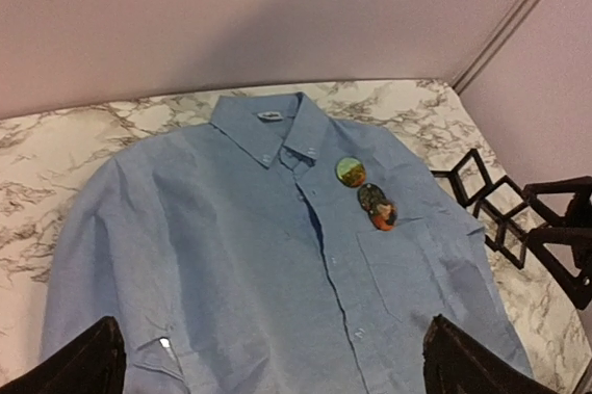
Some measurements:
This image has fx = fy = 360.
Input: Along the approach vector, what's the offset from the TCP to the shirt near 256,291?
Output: 190 millimetres.
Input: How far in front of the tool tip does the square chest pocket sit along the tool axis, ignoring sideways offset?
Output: 279 millimetres.
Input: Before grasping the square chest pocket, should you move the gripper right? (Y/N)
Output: Y.
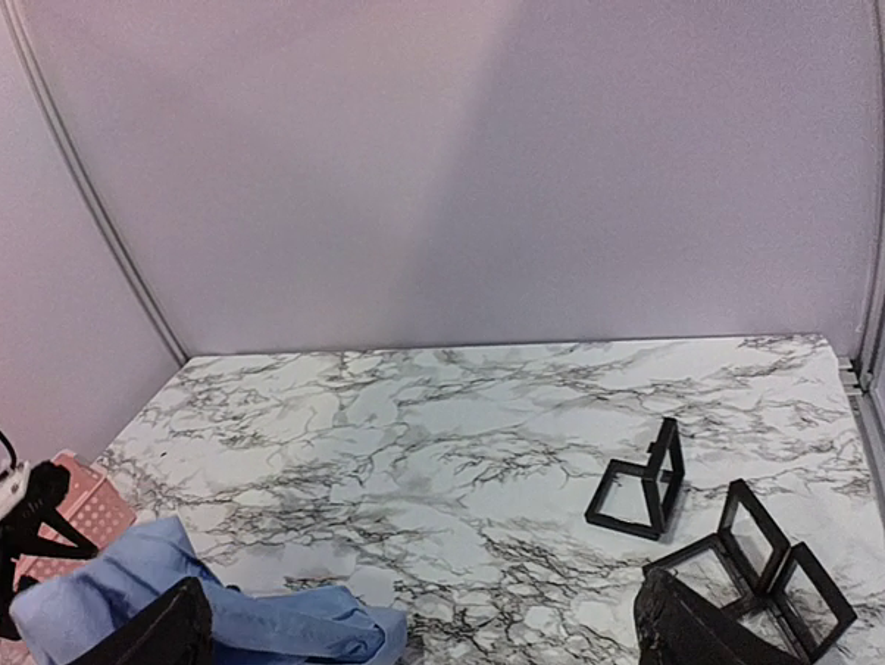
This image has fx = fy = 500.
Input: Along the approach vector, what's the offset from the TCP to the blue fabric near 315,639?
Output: 112 millimetres.
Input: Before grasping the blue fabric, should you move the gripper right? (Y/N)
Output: N.
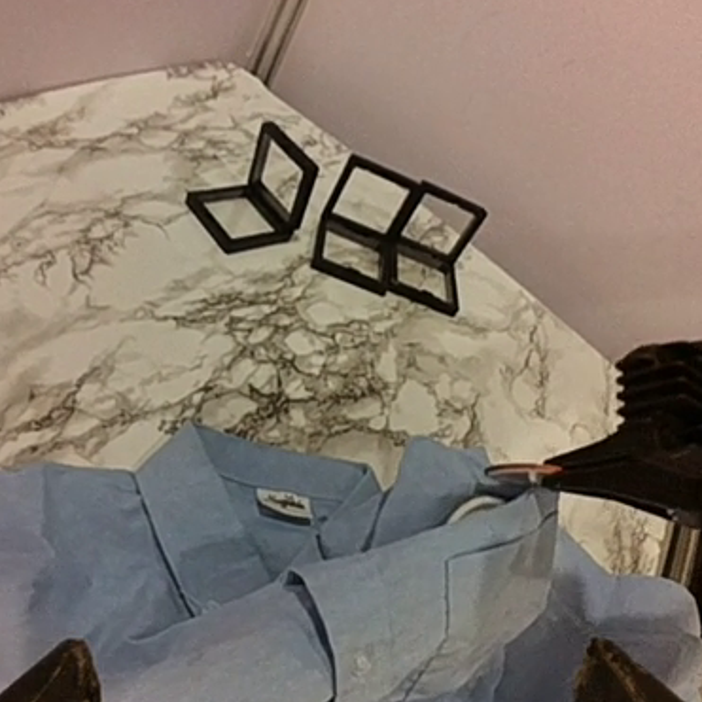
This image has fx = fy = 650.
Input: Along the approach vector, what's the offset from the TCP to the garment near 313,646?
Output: 105 millimetres.
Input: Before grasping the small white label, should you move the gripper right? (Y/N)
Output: N.
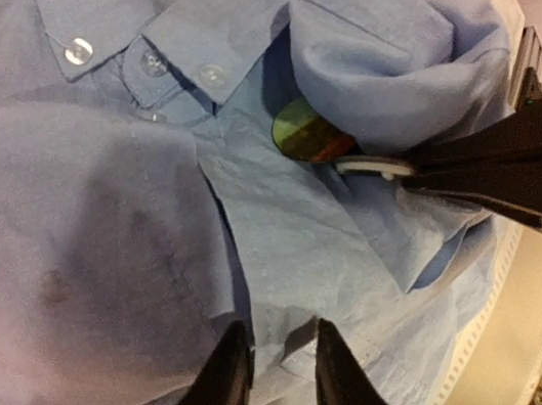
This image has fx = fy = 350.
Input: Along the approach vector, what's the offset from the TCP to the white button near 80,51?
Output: 66 millimetres.
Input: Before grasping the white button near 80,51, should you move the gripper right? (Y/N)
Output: N.
